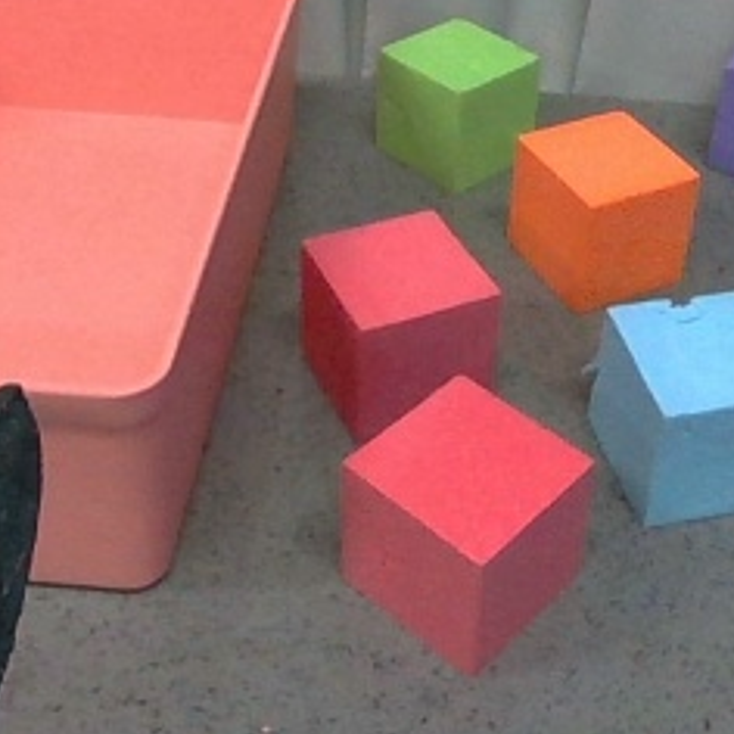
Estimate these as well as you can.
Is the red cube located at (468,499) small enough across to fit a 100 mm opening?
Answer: Yes.
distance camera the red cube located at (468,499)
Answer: It's about 38.8 cm away.
